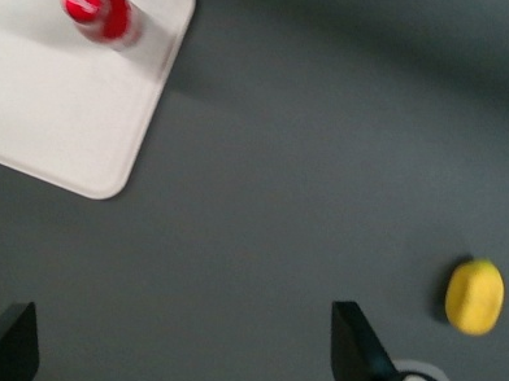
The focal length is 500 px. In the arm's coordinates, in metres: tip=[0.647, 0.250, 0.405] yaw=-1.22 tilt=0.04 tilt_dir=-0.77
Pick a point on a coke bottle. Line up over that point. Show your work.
Coke bottle: pixel (99, 11)
Where the gripper would land: (189, 147)
Offset right in the image ≈ -0.071 m
Offset up in the image ≈ 0.132 m
Image right, in the arm's axes = (cos(yaw), sin(yaw)) = (cos(-1.22), sin(-1.22)) = (0.344, -0.939)
Image up, in the arm's axes = (-sin(yaw), cos(yaw)) = (0.939, 0.344)
Move = offset right × image right + offset up × image up = -0.071 × (0.344, -0.939) + 0.132 × (0.939, 0.344) = (0.100, 0.112) m
Target = tip + move = (0.647, 0.250) + (0.100, 0.112) = (0.747, 0.362) m
Distance to move = √(0.100² + 0.112²) = 0.150 m
Lined up before the move (within 0.02 m)? 0.150 ≥ 0.02, so no
